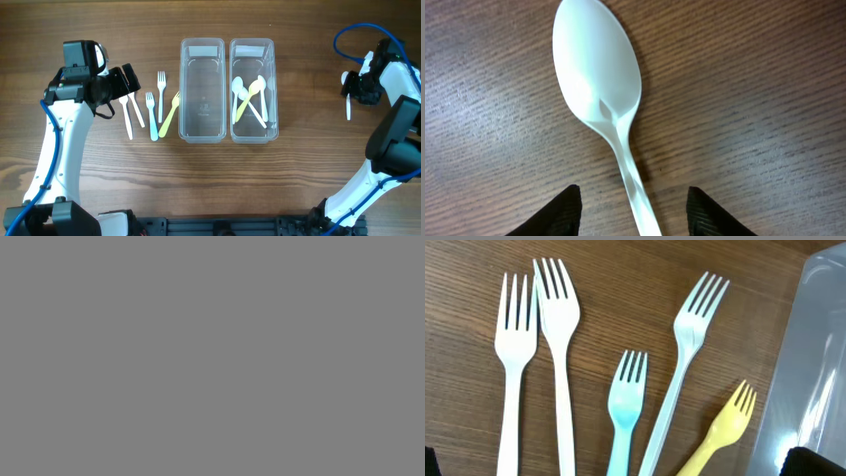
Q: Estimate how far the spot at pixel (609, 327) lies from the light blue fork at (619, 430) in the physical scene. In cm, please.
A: 7.3 centimeters
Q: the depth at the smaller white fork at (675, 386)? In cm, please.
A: 27.2 centimeters
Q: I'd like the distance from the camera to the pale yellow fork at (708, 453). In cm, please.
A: 28.2 centimeters
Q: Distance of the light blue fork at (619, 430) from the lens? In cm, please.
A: 25.9 centimeters
